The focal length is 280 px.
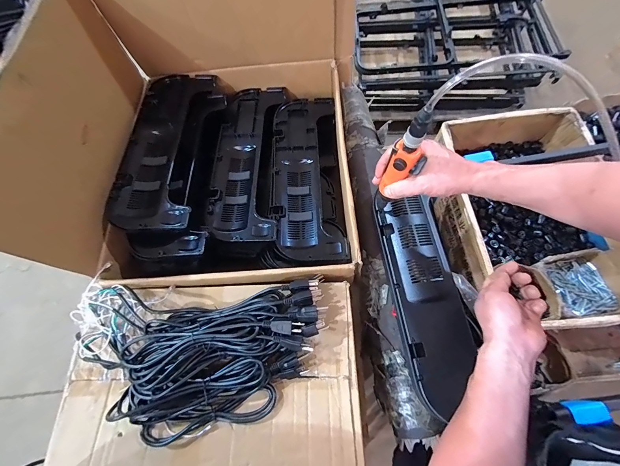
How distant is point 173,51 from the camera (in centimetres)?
72.5

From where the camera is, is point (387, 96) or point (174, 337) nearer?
point (174, 337)

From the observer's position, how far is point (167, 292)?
0.565 m

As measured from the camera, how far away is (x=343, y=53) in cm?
74.6

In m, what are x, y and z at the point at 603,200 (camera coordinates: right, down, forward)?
(0.333, -0.037, 0.318)

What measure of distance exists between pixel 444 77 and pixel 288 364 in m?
1.686

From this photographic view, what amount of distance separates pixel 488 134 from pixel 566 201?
1.768ft

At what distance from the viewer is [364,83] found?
1.552 metres

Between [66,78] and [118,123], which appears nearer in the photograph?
[66,78]

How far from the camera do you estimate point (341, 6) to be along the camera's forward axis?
2.108 feet

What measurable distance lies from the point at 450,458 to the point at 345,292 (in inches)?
10.89

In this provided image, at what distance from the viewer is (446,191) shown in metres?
0.415

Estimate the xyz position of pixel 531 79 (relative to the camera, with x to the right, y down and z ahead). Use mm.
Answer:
(1185, -819, 1494)

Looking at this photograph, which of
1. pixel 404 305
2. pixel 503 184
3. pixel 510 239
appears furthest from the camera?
pixel 510 239

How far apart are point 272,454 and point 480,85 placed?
6.362 feet

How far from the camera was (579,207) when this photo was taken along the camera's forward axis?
33.8 centimetres

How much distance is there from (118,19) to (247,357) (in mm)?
789

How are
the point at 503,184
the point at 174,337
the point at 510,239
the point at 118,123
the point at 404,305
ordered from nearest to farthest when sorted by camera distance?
the point at 503,184
the point at 174,337
the point at 404,305
the point at 118,123
the point at 510,239

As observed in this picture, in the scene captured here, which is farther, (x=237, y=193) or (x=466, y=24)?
(x=466, y=24)

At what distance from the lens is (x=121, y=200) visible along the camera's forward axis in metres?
0.575

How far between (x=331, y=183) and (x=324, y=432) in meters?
0.594

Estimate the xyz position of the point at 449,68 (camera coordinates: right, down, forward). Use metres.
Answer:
(0.746, -0.875, 1.493)

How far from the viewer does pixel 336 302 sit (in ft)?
1.765
